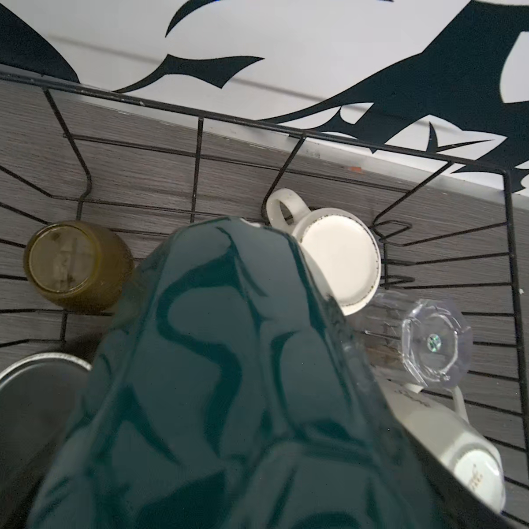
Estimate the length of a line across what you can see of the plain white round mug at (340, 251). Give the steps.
Actual size ≈ 10.7 cm
Edges: (288, 189), (374, 292)
Size in the image = √((374 - 288)² + (292 - 189)²) = 134 px
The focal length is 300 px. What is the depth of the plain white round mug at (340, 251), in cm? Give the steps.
Depth = focal length · actual size / size in the image = 300 · 10.7 / 134 = 24.0 cm
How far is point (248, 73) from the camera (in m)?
0.31
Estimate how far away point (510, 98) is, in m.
0.30
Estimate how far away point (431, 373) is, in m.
0.23
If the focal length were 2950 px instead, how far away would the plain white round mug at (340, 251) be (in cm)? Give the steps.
Depth = focal length · actual size / size in the image = 2950 · 10.7 / 134 = 235.6 cm
